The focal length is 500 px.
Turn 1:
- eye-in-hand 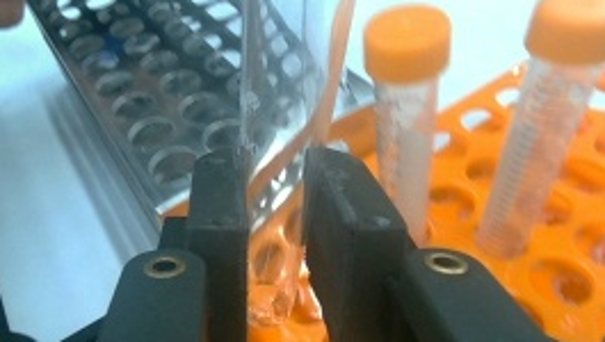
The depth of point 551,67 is 13 cm.
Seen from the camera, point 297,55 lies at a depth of 8 cm.
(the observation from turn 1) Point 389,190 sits 16 cm from the camera.
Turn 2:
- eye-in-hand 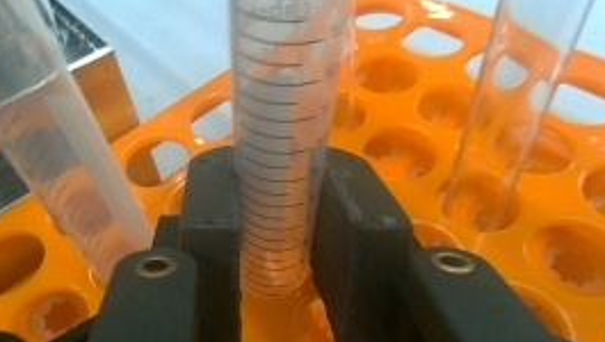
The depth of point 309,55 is 7 cm.
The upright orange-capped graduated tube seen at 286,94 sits 7 cm from the camera.
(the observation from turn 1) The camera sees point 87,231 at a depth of 26 cm.
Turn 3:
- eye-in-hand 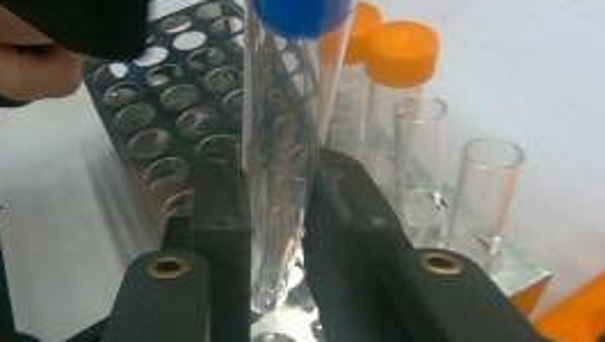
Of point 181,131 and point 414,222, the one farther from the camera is point 181,131.
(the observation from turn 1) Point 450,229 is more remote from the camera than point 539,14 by 6 cm.
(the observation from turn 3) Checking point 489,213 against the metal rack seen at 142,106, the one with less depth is point 489,213.
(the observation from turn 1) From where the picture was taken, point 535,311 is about 16 cm away.
